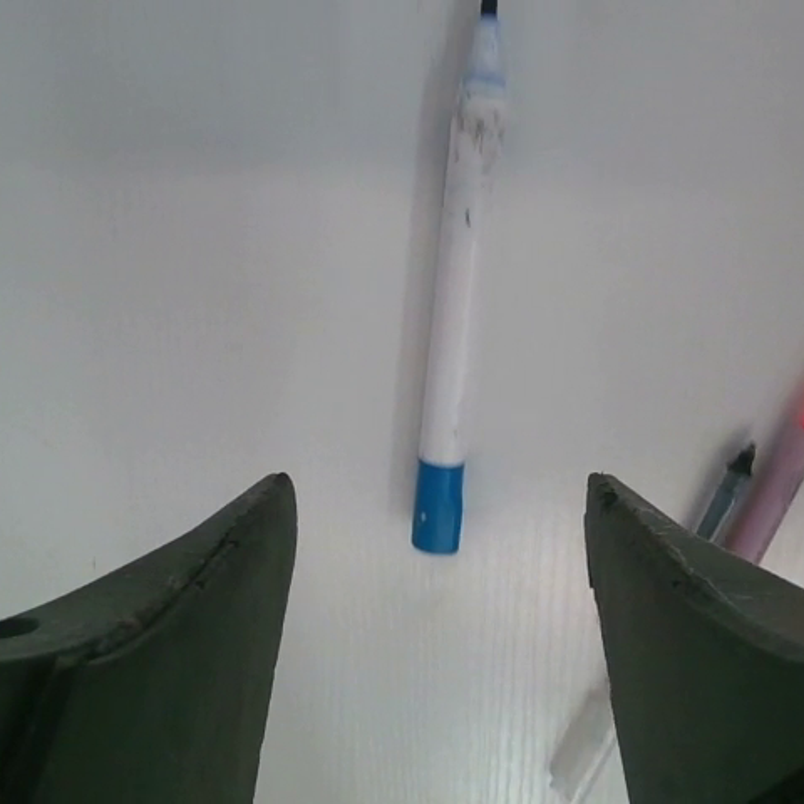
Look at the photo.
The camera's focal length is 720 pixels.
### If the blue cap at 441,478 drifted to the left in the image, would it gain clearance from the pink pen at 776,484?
yes

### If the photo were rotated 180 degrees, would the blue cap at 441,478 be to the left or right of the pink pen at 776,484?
right

